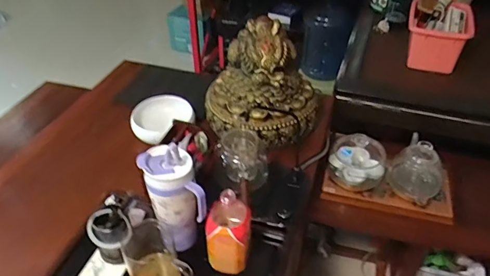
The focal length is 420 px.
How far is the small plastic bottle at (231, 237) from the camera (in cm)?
87.8
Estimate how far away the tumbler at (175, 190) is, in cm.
87.0
